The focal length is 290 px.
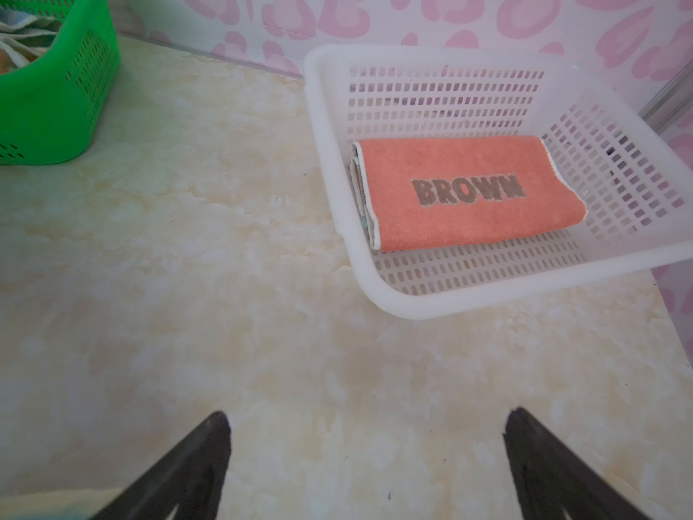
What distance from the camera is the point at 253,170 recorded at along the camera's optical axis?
33.9 centimetres

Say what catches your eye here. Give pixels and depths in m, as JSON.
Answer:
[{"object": "green basket", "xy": [43, 113], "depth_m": 0.262}, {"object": "white basket", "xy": [538, 288], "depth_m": 0.177}, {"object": "coral towel", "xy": [471, 193], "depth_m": 0.328}]

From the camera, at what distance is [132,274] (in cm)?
26.8

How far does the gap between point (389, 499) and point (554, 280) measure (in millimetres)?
185

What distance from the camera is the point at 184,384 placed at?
0.762 ft

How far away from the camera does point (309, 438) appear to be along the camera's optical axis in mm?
223

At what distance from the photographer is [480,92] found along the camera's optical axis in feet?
1.126

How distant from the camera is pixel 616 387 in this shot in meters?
0.262

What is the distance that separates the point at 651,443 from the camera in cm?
24.2

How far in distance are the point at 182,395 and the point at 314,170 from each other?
24.5 cm

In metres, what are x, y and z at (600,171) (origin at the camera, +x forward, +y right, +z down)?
(0.320, 0.297, -0.097)

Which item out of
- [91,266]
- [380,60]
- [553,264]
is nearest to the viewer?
[91,266]

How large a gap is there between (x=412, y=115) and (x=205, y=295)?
0.289 metres

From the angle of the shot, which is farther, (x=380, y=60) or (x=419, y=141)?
(x=419, y=141)

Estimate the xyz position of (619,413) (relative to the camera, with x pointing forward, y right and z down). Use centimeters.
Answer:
(25.1, 25.2, 13.3)

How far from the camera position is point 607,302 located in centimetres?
30.6

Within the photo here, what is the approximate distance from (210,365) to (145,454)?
63 mm

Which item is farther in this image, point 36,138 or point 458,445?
point 36,138
